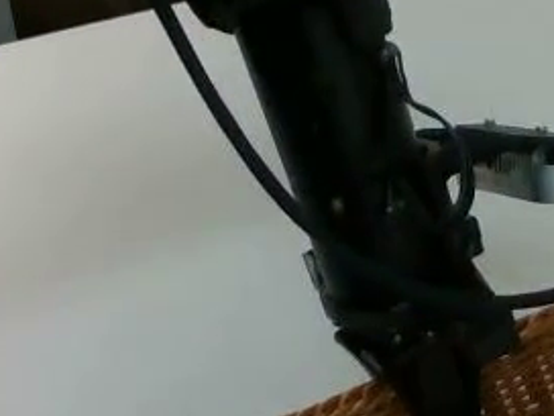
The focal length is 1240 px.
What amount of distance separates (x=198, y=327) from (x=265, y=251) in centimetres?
6.5

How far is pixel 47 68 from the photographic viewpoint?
80.0 cm

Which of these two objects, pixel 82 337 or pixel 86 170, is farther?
pixel 86 170

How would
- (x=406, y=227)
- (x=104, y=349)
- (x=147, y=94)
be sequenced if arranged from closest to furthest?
(x=406, y=227), (x=104, y=349), (x=147, y=94)

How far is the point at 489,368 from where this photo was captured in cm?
54.0

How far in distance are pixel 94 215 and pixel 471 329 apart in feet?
0.923

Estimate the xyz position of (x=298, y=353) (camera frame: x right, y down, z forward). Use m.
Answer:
(0.010, 0.075, 0.635)

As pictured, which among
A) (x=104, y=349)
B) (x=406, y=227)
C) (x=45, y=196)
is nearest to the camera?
(x=406, y=227)

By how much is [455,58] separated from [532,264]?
0.624 feet

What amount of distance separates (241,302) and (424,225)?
19.8cm

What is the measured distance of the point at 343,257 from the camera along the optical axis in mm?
479

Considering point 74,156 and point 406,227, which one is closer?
point 406,227

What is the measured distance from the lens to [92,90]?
787 millimetres

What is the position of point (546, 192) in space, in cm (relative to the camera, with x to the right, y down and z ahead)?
(11.2, -0.7, 51.3)

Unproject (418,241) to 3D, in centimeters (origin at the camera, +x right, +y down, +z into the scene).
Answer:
(5.5, 1.3, 48.4)

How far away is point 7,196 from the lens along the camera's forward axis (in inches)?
28.16

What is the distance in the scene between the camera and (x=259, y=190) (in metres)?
0.725

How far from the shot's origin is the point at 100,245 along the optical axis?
2.261ft

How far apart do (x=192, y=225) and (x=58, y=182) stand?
0.082 meters

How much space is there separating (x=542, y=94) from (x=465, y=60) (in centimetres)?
5.8

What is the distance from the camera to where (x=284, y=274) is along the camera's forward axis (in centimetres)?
67.7

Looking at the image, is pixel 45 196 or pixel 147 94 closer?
pixel 45 196

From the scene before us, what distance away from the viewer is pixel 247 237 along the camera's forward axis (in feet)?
2.288
